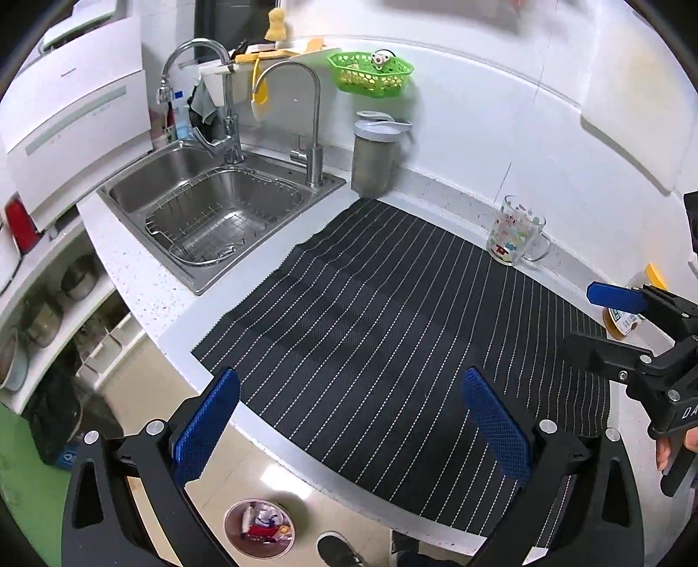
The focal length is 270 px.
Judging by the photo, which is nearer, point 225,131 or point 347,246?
point 347,246

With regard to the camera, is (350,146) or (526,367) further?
(350,146)

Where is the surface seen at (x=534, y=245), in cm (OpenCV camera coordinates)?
(32.2, -8.7, 38.8)

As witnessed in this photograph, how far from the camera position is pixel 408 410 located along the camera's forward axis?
0.28 metres

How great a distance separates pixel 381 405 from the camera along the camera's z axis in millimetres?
276

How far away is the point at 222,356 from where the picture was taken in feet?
0.95

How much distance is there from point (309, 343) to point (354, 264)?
0.14m

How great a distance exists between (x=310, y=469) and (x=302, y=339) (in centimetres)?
15.3

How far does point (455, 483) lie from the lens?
0.731ft

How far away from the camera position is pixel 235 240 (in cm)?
62.9

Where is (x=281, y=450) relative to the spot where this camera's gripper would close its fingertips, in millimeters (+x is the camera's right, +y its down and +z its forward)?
(-72, 125, 104)

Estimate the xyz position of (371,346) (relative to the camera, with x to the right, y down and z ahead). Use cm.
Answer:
(2.4, 6.3, 32.2)

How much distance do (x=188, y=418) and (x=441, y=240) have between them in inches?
18.66

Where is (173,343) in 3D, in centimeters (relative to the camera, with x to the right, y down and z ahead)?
(-23.3, 6.4, 29.0)

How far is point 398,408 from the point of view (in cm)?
27.7

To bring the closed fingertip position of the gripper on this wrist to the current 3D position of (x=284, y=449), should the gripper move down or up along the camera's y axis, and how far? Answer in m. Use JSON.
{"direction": "down", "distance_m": 0.124}

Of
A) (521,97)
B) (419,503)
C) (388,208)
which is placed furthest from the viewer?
(388,208)

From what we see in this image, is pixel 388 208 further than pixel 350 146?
No

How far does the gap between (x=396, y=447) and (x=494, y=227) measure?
0.40m

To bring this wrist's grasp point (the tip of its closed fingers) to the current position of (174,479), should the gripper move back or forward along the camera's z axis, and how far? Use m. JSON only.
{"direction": "back", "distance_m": 0.085}

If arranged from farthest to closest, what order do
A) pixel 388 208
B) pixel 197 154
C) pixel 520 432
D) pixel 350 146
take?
pixel 197 154
pixel 350 146
pixel 388 208
pixel 520 432

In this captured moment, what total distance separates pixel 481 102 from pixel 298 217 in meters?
0.41

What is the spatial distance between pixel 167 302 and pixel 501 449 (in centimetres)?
41.3

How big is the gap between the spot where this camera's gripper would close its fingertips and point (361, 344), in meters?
0.19

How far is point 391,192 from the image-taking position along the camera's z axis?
1.831 ft

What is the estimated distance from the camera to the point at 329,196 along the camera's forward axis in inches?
20.60

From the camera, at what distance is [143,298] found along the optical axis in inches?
12.76
